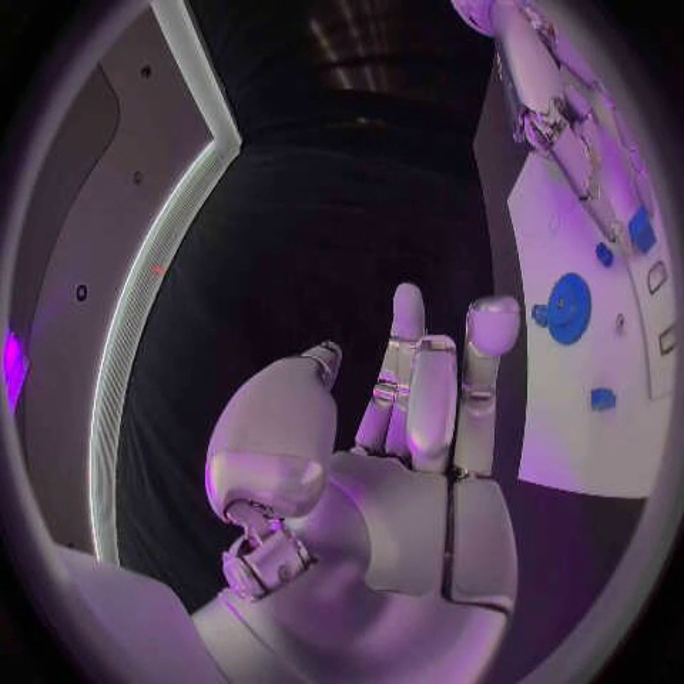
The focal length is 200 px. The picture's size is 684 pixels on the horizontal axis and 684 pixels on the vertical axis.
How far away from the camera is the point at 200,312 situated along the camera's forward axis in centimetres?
73.9

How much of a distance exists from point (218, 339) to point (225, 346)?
0.173ft

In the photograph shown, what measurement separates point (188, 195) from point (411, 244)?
1.430 m

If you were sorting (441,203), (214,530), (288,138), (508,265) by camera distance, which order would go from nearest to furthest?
(508,265) → (214,530) → (441,203) → (288,138)

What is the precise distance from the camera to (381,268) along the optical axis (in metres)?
0.667

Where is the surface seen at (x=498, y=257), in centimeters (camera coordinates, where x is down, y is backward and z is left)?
(-13.1, -28.6, -29.7)

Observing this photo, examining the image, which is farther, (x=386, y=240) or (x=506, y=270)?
(x=386, y=240)

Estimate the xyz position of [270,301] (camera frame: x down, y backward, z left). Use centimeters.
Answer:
(-12.3, -69.4, 28.3)

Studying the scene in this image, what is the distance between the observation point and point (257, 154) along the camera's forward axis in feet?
3.333

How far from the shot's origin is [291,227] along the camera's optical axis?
77.3 centimetres

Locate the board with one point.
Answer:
[597, 428]

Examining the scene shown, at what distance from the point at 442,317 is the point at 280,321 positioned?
22.16 inches

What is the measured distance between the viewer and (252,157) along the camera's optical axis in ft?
3.329

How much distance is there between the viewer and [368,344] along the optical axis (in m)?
0.607

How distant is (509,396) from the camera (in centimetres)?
20.9

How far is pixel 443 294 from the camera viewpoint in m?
0.607

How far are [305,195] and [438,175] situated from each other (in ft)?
2.150
